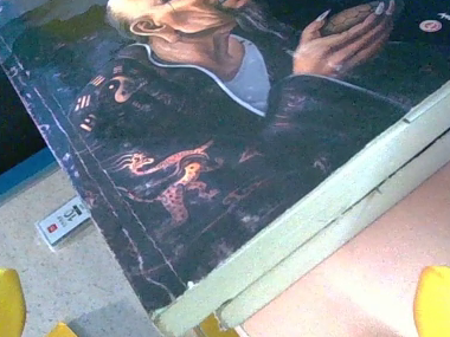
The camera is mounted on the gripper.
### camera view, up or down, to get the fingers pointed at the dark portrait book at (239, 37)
up

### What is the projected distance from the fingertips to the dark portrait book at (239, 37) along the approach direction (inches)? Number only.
2.5

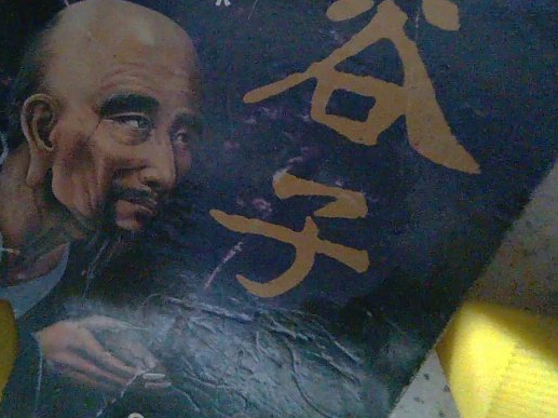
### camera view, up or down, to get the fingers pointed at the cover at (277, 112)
up

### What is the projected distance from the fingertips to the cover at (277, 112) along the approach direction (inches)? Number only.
0.7

